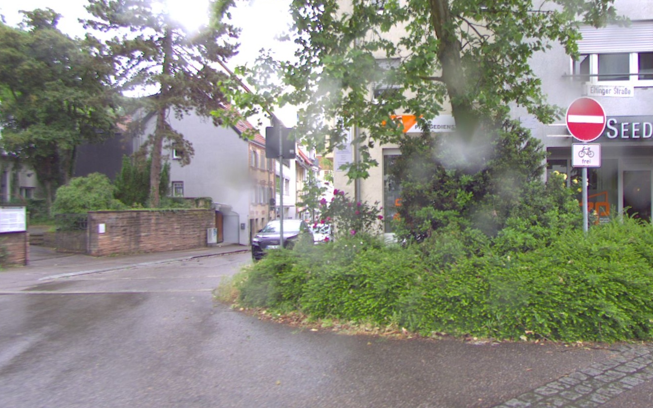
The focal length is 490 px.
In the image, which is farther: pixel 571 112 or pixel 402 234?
pixel 402 234

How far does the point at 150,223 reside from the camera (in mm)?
25119

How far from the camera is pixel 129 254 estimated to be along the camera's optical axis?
23179 millimetres

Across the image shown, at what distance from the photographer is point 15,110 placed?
90.3 feet

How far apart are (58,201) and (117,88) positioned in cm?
678

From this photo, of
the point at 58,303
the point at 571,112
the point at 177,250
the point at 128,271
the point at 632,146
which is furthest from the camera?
the point at 177,250

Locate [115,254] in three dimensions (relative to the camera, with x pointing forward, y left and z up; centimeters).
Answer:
(2230, 917, -213)

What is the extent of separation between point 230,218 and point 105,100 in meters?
10.8

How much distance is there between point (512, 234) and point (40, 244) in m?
22.2

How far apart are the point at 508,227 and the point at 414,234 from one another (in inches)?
64.8

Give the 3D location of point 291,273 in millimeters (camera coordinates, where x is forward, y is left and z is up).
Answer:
(7565, 523, -1023)

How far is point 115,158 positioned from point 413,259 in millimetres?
31775

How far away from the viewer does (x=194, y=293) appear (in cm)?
982

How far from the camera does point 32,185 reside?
3413 cm

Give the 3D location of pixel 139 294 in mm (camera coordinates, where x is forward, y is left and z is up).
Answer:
(9992, 3654, -1727)

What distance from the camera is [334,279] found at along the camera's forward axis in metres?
6.96

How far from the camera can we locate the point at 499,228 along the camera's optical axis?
6847 mm

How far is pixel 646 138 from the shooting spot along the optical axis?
11.2m

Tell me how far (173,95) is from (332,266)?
66.4 feet

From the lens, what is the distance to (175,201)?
3068 centimetres

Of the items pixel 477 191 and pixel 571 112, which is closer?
pixel 571 112

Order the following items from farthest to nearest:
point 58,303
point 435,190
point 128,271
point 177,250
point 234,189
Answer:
point 234,189, point 177,250, point 128,271, point 58,303, point 435,190

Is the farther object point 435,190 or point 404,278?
point 435,190
